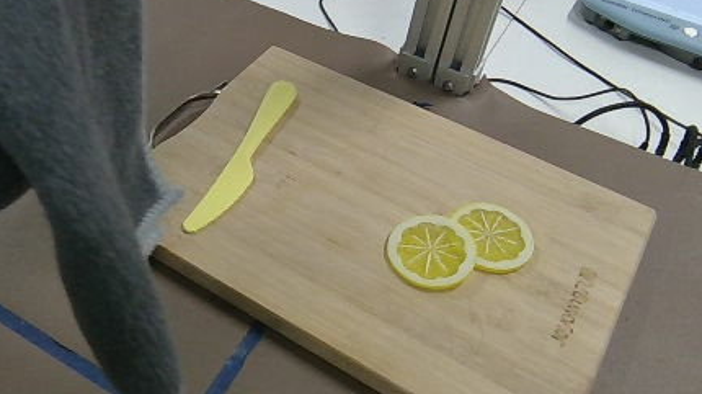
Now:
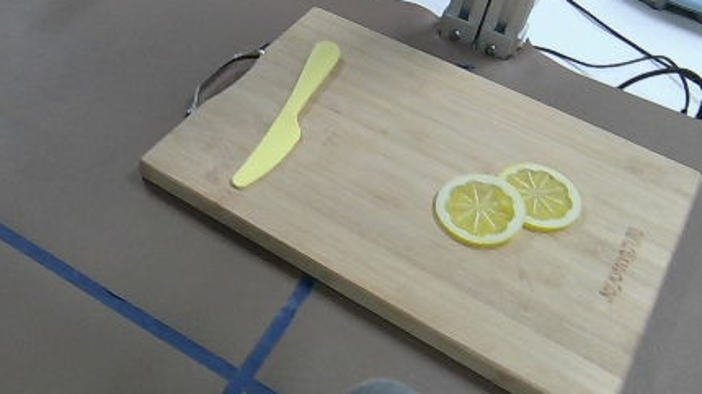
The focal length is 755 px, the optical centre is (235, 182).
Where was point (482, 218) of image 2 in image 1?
[433, 260]
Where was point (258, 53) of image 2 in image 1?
[215, 93]
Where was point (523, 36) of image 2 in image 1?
[479, 73]
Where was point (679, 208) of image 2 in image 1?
[634, 247]
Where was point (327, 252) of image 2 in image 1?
[277, 298]
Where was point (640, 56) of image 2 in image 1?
[603, 88]
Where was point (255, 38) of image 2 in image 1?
[212, 78]
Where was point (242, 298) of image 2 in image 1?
[191, 346]
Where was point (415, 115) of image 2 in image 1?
[370, 155]
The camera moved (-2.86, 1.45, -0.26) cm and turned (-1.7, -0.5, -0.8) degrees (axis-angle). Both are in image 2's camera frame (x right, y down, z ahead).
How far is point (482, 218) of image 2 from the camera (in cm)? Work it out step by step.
Match in image 1: (433, 260)
Lens distortion: small
Corrected for the turn = (433, 260) rotated by (1.7, 0.5, 0.8) degrees = (439, 240)
Disparity in x = 439 - 482 = -43 px
Pixels from centre = 439 - 235 = 204 px
Depth = (focal length * move right - pixels from centre * move ahead) / disparity = (755 * (-2.86) - 204 * (-0.26)) / (-43) = (-2159.3 - (-53.04)) / (-43) = -2106.26 / (-43) = 49.0 cm
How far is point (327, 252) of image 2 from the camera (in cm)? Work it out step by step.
Match in image 1: (277, 298)
Lens distortion: small
Corrected for the turn = (277, 298) rotated by (1.7, 0.5, 0.8) degrees = (282, 276)
Disparity in x = 282 - 327 = -45 px
Pixels from centre = 282 - 235 = 47 px
Depth = (focal length * move right - pixels from centre * move ahead) / disparity = (755 * (-2.86) - 47 * (-0.26)) / (-45) = (-2159.3 - (-12.22)) / (-45) = -2147.08 / (-45) = 47.7 cm
